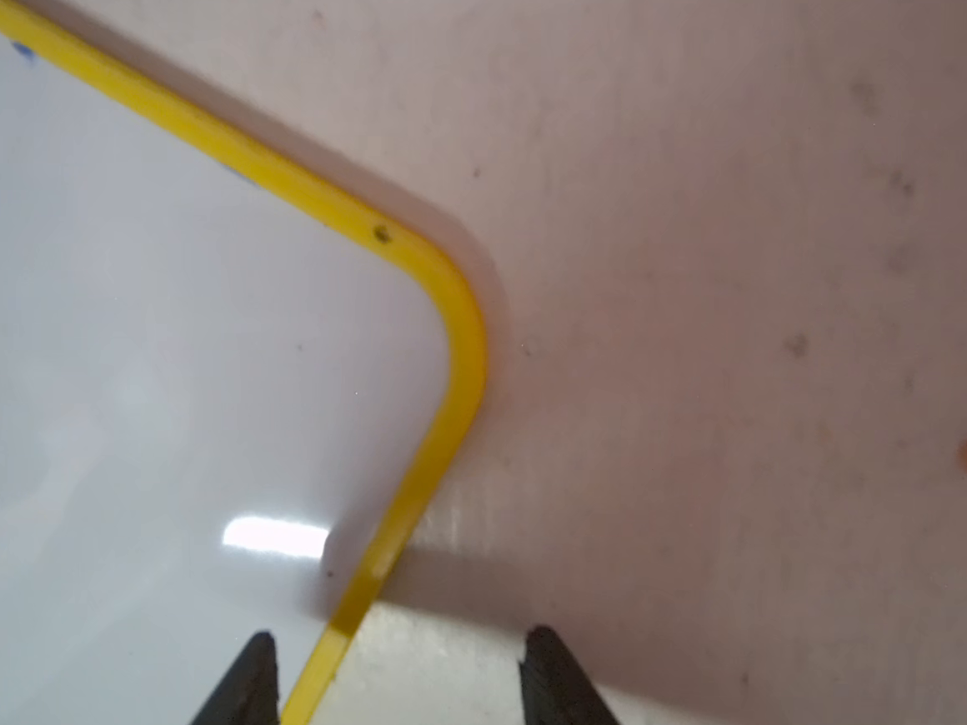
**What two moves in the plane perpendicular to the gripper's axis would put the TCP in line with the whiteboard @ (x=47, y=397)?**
Left by 7.9 cm; up by 2.4 cm.

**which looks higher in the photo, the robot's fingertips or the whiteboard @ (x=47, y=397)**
The whiteboard @ (x=47, y=397).

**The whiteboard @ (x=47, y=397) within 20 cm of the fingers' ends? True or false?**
True.

